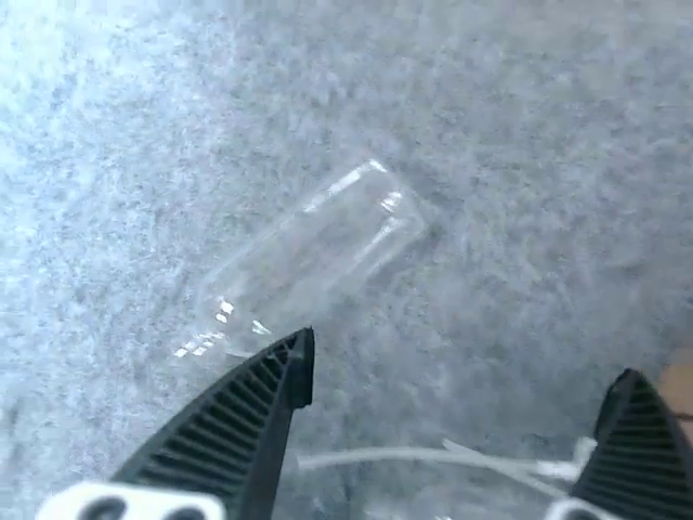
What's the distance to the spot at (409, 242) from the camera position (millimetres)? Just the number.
216
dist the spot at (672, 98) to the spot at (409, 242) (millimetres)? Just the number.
133
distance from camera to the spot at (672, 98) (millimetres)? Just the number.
216
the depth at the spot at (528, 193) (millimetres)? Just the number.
214
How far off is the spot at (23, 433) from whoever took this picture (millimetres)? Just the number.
219
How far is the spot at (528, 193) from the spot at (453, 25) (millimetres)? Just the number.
92
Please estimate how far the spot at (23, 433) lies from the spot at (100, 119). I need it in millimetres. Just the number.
155
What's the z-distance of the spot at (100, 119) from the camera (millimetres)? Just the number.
252
